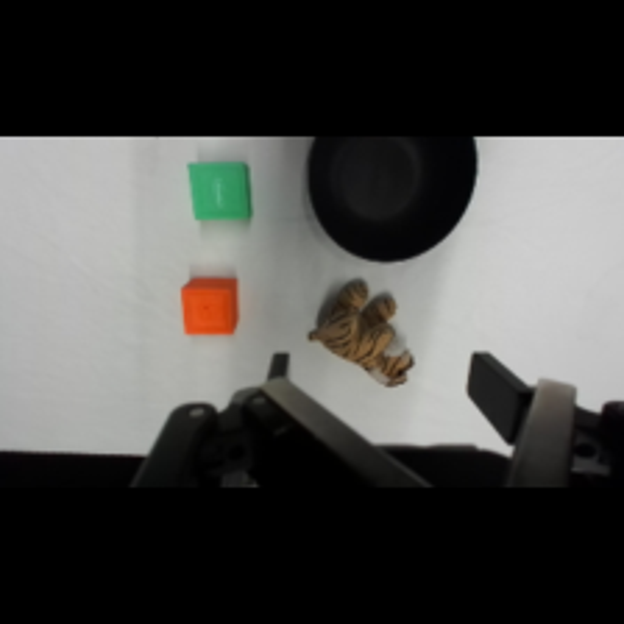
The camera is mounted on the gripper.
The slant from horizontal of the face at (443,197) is 63°.
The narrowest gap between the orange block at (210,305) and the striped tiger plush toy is 8.9cm.
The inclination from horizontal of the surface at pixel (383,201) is 1°.
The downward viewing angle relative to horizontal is 72°.
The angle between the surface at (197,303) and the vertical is 87°.
